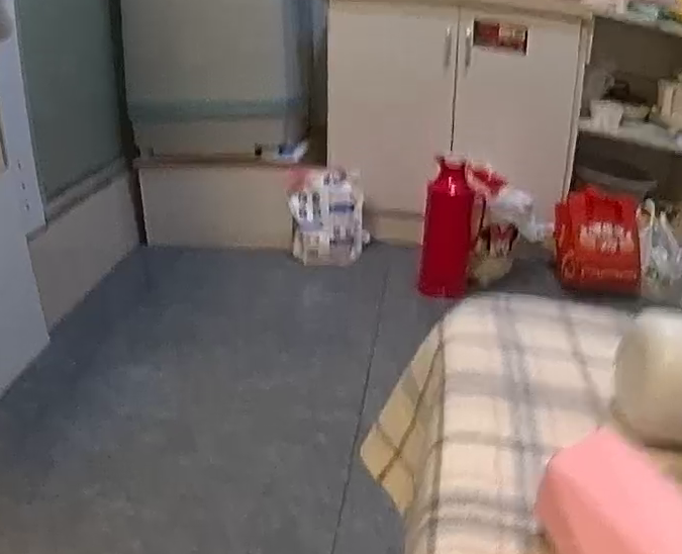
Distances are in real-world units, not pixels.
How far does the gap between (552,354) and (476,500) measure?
0.494 feet

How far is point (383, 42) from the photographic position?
166.2 centimetres

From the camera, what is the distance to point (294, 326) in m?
1.442

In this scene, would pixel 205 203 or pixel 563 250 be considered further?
pixel 205 203

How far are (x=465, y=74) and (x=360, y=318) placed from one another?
76.5 cm

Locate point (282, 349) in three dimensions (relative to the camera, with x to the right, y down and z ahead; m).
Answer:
(-0.128, 0.157, 1.347)

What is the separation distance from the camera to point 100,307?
4.981ft

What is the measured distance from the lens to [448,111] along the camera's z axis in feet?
5.621

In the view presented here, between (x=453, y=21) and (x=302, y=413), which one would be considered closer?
(x=302, y=413)

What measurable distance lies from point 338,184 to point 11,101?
0.886 meters

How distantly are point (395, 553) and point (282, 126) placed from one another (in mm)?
1223

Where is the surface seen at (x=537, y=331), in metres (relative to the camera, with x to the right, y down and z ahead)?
(0.132, 0.032, 0.407)

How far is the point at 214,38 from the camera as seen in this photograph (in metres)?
1.616

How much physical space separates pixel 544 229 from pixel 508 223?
0.159 m

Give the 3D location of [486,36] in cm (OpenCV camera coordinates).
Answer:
(39.9, -68.1, 160.9)

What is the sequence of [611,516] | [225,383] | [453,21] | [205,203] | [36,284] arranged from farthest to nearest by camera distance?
[205,203]
[453,21]
[36,284]
[225,383]
[611,516]

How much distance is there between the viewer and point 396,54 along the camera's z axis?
5.488 feet

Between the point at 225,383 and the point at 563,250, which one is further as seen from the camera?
the point at 563,250

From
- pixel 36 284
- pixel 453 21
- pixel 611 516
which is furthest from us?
pixel 453 21

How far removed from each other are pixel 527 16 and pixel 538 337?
145.7cm

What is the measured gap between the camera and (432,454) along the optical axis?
0.297m

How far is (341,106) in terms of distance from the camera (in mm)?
1758

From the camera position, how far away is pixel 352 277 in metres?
1.697
